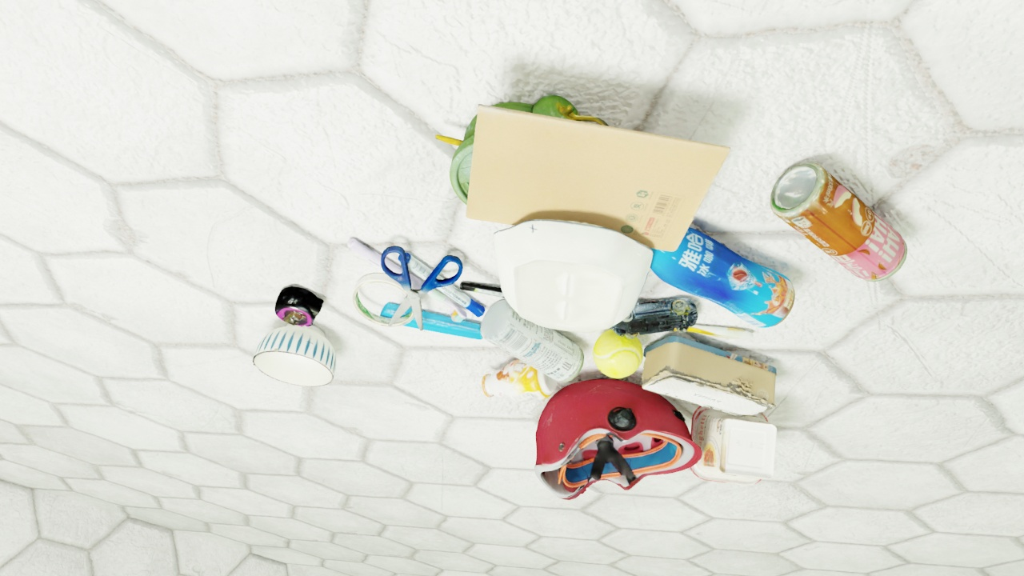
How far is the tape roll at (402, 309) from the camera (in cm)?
95.5
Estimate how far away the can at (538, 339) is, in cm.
97.3
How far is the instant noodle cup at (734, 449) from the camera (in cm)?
107.1
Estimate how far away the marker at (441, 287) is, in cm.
92.1
